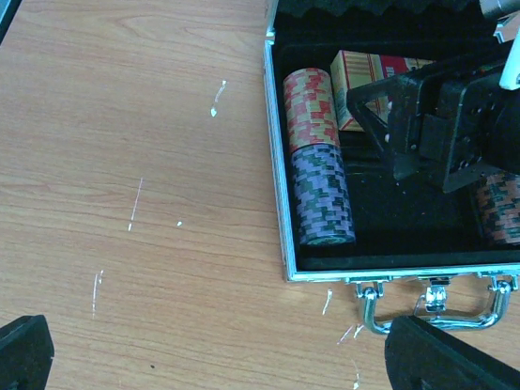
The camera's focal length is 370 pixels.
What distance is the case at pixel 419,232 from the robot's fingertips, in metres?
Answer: 0.251 m
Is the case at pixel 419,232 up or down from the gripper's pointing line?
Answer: down
